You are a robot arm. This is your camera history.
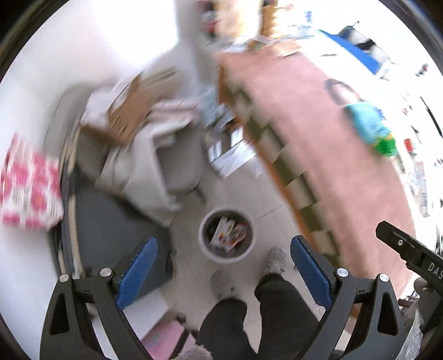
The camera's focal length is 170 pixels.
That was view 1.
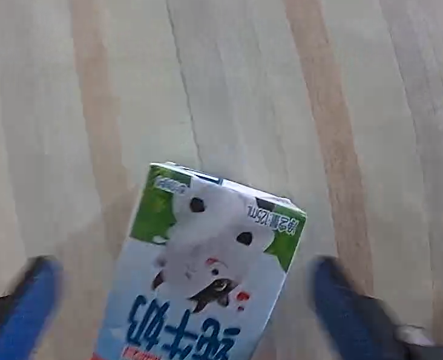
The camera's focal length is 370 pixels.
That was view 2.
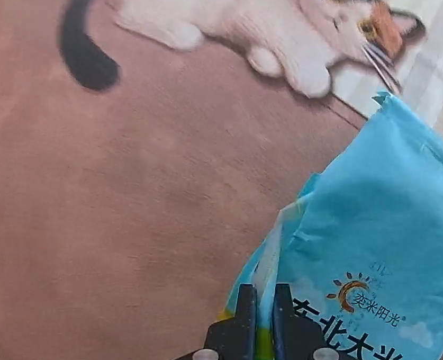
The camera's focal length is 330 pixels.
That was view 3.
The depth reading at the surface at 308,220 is 4.9 inches.
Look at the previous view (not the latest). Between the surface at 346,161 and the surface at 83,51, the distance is 4.5 inches.
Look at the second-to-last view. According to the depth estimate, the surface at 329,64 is 5.3 inches from the camera.
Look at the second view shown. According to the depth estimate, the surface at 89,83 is 5.4 inches from the camera.
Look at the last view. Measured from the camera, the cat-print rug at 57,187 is 8.6 inches away.
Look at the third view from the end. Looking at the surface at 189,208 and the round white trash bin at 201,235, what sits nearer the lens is the round white trash bin at 201,235.
